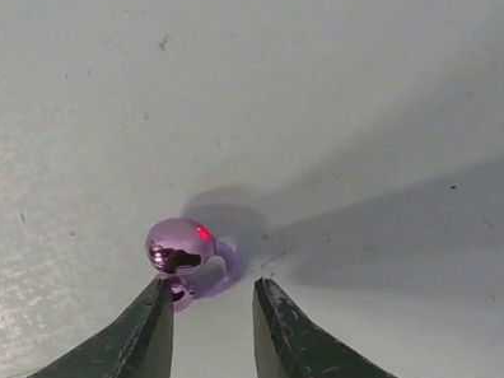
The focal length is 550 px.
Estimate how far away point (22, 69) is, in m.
0.161
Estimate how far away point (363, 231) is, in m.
0.143
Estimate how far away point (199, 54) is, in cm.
14.2
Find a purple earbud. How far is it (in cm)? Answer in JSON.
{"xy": [181, 243], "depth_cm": 15.4}
